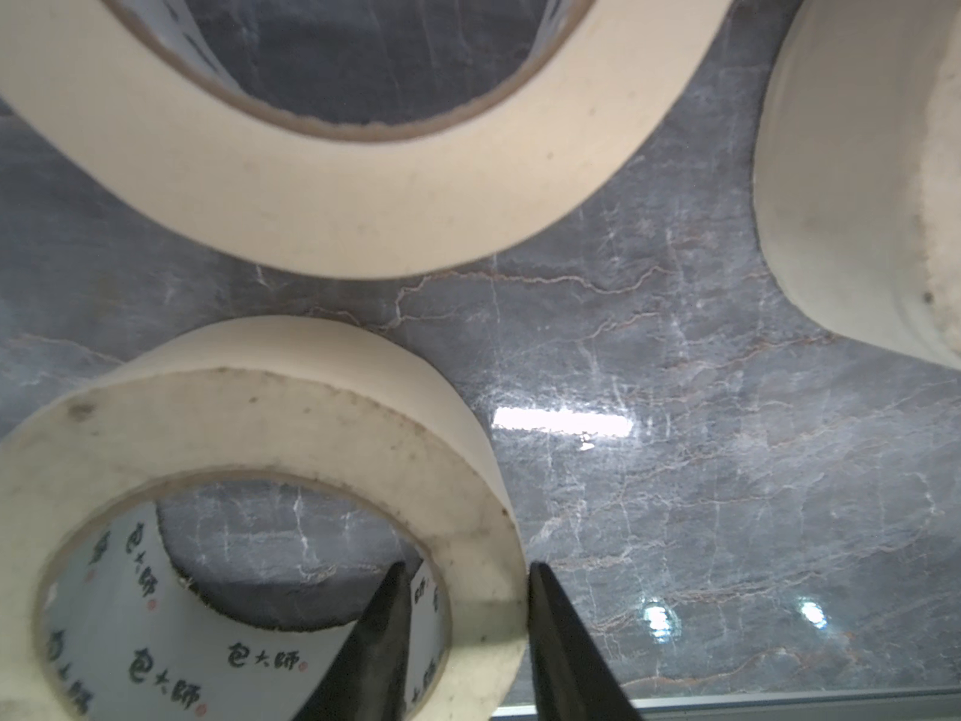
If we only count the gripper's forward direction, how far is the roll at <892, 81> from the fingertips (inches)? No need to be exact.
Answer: 1 inch
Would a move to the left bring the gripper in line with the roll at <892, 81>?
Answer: no
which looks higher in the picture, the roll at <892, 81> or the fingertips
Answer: the roll at <892, 81>
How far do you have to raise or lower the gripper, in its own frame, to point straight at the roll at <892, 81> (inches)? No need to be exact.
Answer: up by 4 inches
